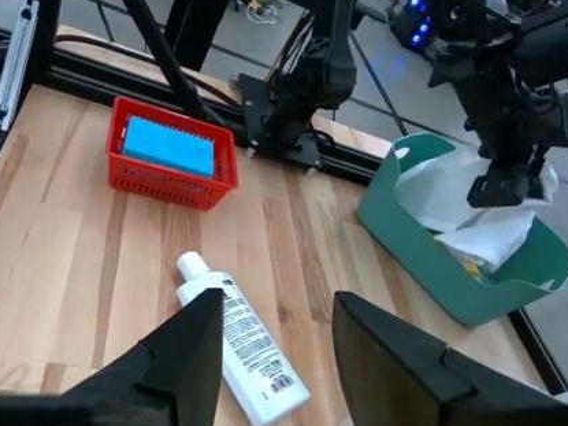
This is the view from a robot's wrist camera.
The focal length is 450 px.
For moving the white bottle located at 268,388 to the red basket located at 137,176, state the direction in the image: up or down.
Up
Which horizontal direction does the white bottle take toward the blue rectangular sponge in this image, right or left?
Left
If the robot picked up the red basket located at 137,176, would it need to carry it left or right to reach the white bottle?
Right
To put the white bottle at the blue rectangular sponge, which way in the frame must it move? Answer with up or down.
Up
